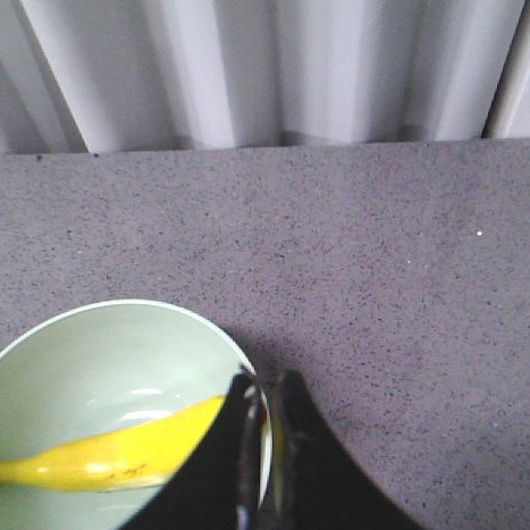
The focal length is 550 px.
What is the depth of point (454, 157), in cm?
57.3
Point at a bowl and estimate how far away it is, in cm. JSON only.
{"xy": [110, 366], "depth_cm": 40.3}
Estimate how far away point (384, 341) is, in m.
0.453
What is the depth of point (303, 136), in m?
0.603
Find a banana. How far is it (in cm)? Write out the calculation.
Pixel: (137, 456)
Opposite edges: (101, 434), (117, 488)
Size in the image = sqrt((117 - 101)**2 + (488 - 434)**2) = 56 px
Physical size ~ 3.8 cm
Distance from the camera = focal length * physical size / size in the image = 550 * 3.8 / 56 = 37.3 cm
